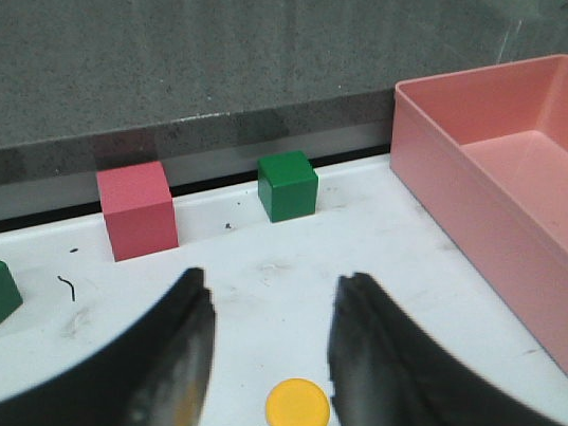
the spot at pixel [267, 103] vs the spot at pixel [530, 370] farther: The spot at pixel [267, 103]
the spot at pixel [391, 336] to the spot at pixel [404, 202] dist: 47.3 centimeters
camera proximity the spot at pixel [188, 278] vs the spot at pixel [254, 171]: The spot at pixel [188, 278]
